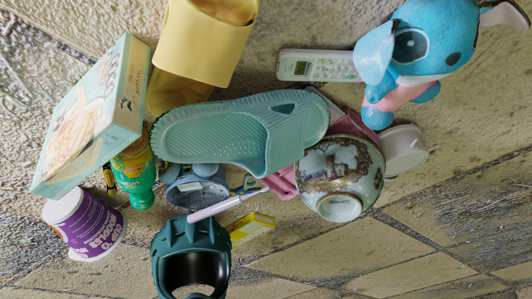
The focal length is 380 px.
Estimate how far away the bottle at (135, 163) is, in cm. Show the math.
Edges: (144, 127), (140, 210)
True size ≈ 14.4 cm
Size in the image = sqrt((144 - 140)^2 + (210 - 127)^2) = 83 px
Distance from the camera = focal length * true size / size in the image = 380 * 14.4 / 83 = 65.9 cm
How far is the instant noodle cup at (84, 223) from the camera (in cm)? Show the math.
Edges: (66, 193), (108, 254)
True size ≈ 14.4 cm
Size in the image = sqrt((108 - 66)^2 + (254 - 193)^2) = 74 px
Distance from the camera = focal length * true size / size in the image = 380 * 14.4 / 74 = 73.9 cm
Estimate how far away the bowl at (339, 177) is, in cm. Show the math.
Edges: (294, 177), (384, 178)
True size ≈ 14.8 cm
Size in the image = sqrt((384 - 294)^2 + (178 - 177)^2) = 90 px
Distance from the camera = focal length * true size / size in the image = 380 * 14.8 / 90 = 62.5 cm
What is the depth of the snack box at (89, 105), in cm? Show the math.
Edges: (148, 63), (29, 191)
True size ≈ 22.1 cm
Size in the image = sqrt((148 - 29)^2 + (191 - 63)^2) = 175 px
Distance from the camera = focal length * true size / size in the image = 380 * 22.1 / 175 = 48.0 cm
